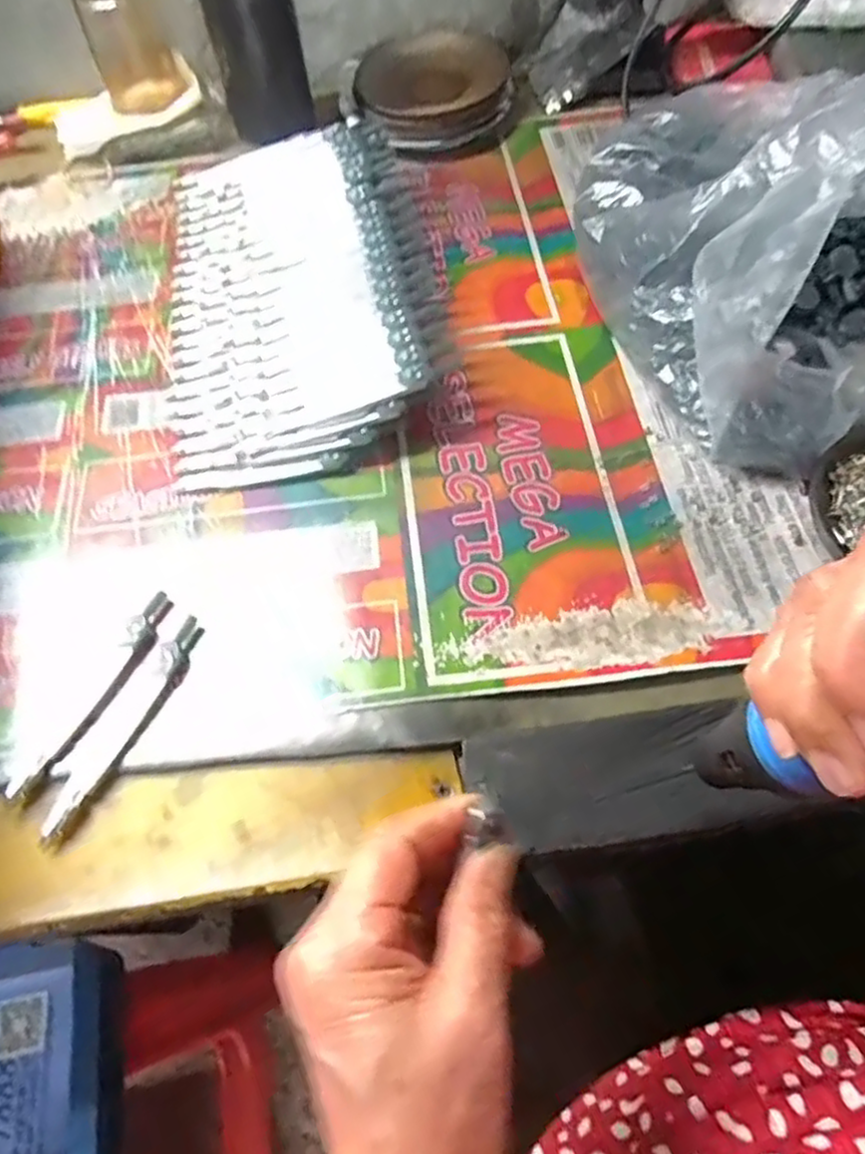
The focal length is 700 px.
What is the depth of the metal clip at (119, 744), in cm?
31.1
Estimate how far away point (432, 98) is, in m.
0.534
